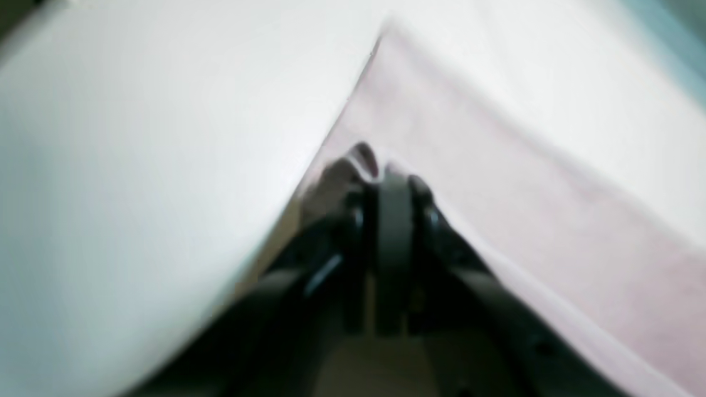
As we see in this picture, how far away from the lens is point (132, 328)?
20.9cm

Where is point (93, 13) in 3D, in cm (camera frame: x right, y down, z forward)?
(-16.9, -12.0, 27.1)

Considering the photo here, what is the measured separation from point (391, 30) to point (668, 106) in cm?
37.1

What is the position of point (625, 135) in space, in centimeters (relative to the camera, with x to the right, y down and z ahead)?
(29.5, -6.8, 40.3)

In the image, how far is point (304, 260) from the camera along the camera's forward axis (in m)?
0.085

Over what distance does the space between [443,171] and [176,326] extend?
0.213m

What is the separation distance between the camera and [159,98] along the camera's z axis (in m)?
0.262

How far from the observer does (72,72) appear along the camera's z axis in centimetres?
25.1

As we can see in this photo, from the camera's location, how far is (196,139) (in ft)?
0.847

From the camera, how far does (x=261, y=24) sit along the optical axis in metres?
0.308

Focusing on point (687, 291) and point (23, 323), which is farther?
point (687, 291)

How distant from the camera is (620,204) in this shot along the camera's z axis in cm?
36.0

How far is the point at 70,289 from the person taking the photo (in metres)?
0.208

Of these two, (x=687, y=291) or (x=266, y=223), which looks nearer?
(x=266, y=223)

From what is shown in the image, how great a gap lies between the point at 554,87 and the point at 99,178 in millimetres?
401

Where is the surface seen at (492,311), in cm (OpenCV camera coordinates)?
(2.5, 2.1, 6.7)

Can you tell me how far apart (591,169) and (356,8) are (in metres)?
0.266

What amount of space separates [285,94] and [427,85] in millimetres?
123

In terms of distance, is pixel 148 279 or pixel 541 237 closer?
pixel 148 279

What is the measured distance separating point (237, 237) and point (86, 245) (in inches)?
3.05

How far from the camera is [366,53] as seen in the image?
1.079 feet
